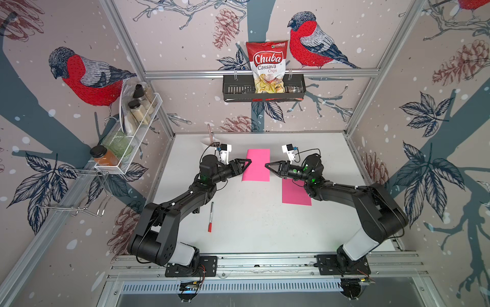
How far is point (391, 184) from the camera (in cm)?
90.5
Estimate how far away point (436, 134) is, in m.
0.688
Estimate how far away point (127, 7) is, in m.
0.745
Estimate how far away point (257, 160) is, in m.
0.815
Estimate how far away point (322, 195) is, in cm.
66.4
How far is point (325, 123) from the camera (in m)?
1.235
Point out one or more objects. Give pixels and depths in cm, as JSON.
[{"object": "beige spice bottle black cap", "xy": [139, 112], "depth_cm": 77.3}, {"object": "orange spice jar", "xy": [101, 155], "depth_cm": 59.9}, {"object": "aluminium mounting rail", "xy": [128, 268], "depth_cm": 75.9}, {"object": "black wire basket", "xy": [235, 86], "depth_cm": 96.4}, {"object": "chrome wire hook rack", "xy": [109, 180], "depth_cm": 75.5}, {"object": "Chuba cassava chips bag", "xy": [267, 59], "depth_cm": 81.3}]
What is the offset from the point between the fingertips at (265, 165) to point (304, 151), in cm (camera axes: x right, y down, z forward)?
16.5, -6.1, -2.2
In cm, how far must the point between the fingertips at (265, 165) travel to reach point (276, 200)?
23.5
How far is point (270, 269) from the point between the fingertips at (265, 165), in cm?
41.5
